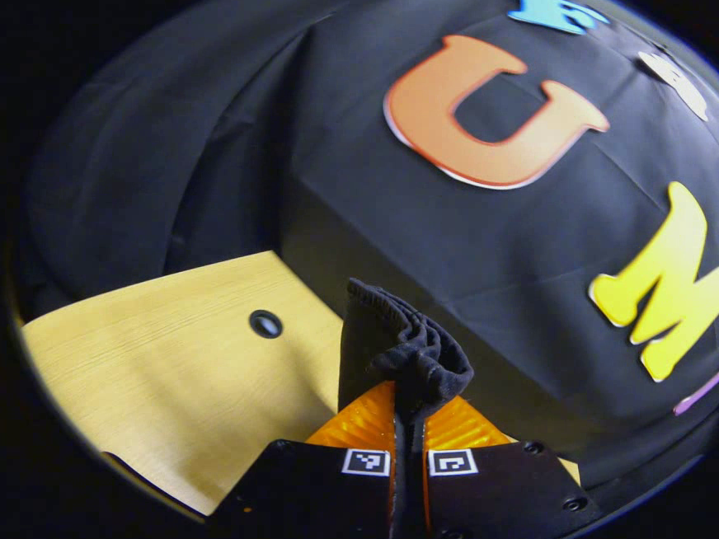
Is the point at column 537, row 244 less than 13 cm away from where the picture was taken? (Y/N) N
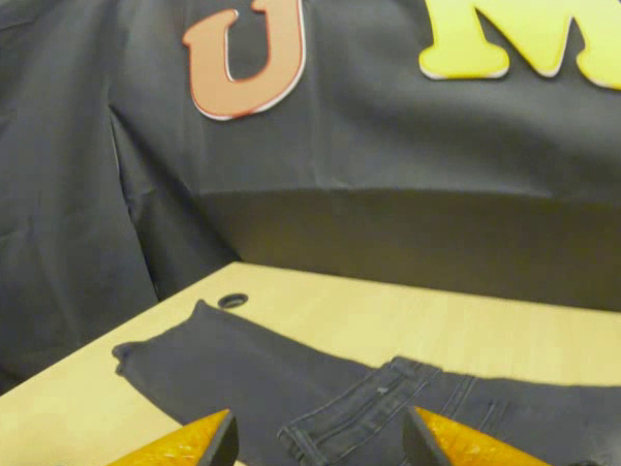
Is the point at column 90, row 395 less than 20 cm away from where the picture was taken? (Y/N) N
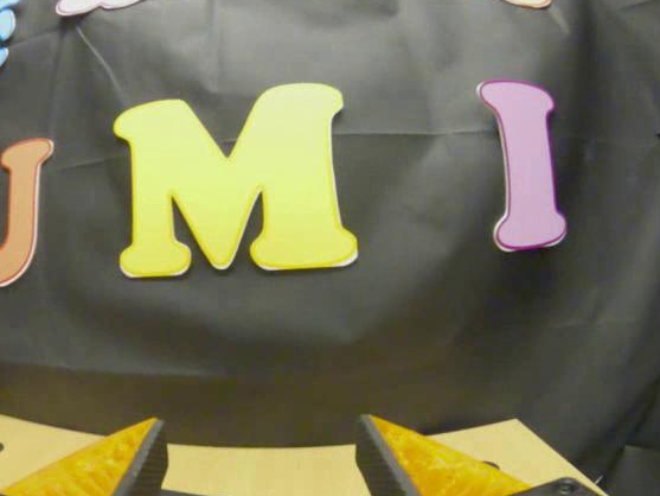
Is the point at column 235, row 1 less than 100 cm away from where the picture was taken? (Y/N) Y
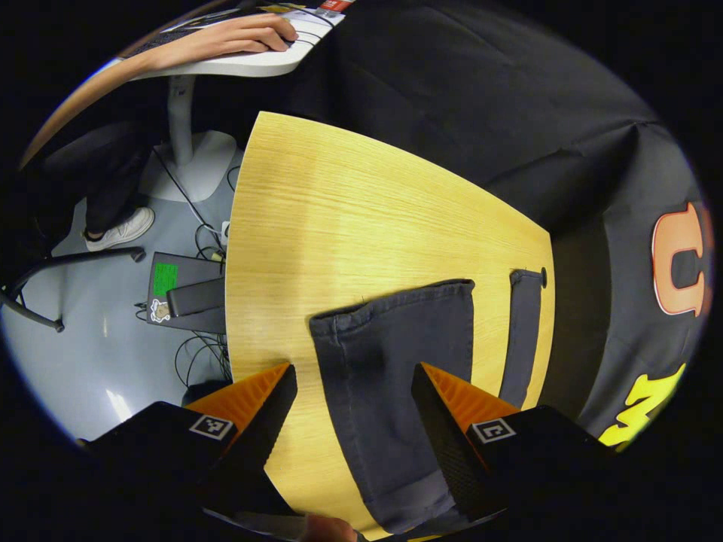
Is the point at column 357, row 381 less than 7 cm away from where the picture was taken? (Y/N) N
